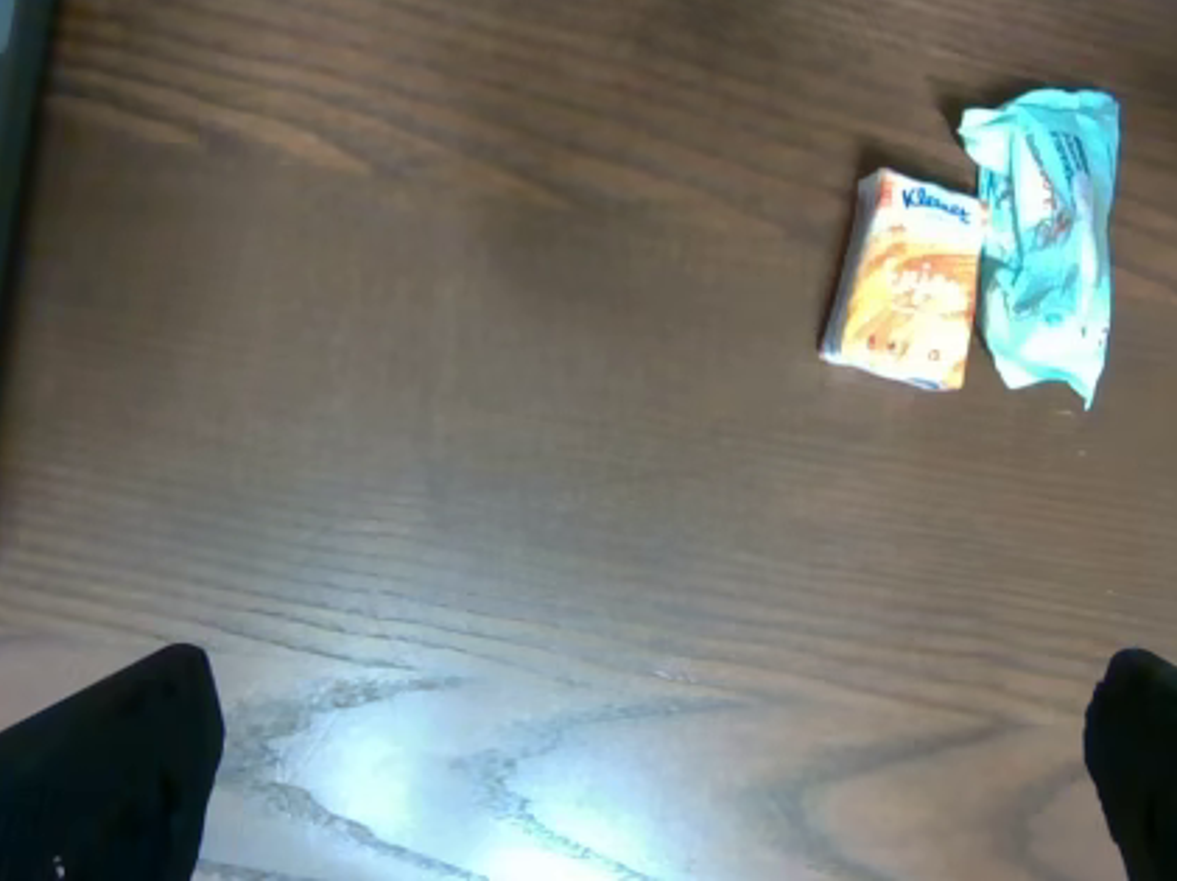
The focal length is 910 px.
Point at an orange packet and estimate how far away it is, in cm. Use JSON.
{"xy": [904, 306], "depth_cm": 33.3}
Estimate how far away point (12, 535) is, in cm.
31.7
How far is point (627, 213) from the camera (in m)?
0.354
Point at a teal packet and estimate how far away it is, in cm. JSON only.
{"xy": [1041, 141], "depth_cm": 33.8}
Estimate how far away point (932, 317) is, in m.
0.334
